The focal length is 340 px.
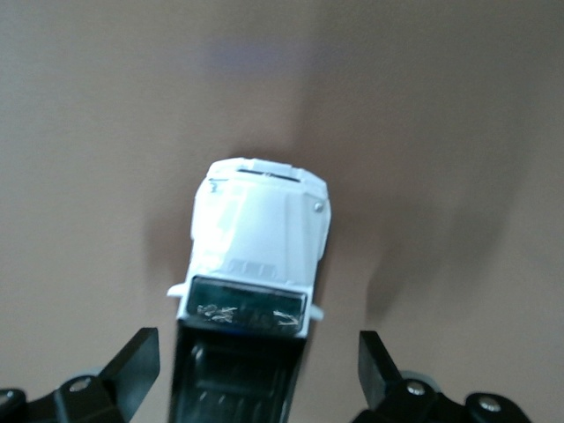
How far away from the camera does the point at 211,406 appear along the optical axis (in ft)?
0.382

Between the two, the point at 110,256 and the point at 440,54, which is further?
the point at 110,256

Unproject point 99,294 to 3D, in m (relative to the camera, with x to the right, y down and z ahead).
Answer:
(-0.091, 0.040, 0.166)

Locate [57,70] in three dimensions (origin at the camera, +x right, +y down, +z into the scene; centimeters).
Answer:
(-9.5, -5.9, 14.1)

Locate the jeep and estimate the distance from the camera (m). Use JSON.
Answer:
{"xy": [258, 238], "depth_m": 0.123}

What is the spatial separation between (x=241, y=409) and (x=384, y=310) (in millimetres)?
82

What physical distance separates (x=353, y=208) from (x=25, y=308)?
0.554ft

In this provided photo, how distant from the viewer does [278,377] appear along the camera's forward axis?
0.382ft

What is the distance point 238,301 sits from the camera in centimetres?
11.8

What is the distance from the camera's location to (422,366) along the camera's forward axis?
0.564 ft

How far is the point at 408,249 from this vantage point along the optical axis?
0.516 ft

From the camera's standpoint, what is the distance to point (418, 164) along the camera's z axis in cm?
14.8

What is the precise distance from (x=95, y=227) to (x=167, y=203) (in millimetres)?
37

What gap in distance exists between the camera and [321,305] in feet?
0.540

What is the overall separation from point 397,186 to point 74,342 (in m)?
0.177

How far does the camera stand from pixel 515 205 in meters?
0.151

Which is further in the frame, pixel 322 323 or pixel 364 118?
pixel 322 323
